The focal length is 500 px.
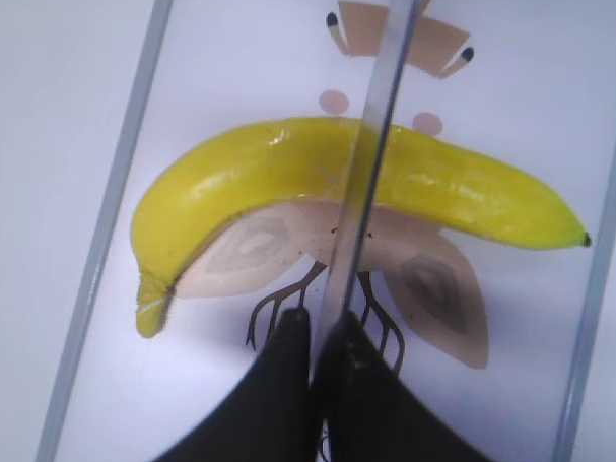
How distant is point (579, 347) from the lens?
0.226 m

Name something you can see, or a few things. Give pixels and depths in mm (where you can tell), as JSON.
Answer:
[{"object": "banana", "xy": [257, 166], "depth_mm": 187}, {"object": "board", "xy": [186, 395], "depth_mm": 221}, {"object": "blade", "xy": [372, 140]}]

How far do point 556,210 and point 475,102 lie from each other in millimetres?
61

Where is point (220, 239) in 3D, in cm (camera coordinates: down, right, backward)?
(0.4, -3.9, -22.0)

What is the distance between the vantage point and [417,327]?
22.2 cm

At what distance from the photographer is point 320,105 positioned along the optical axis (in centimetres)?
22.1

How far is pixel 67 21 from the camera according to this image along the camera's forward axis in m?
0.220

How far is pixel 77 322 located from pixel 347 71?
162 mm

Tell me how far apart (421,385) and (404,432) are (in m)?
0.160

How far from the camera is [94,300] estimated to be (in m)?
0.220

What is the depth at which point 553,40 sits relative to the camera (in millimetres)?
224

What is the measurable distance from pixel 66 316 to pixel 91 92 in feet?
0.325

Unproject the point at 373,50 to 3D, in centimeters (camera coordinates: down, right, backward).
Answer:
(-8.1, 2.9, -22.1)

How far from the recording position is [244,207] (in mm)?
190

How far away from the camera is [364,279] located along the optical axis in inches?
8.73
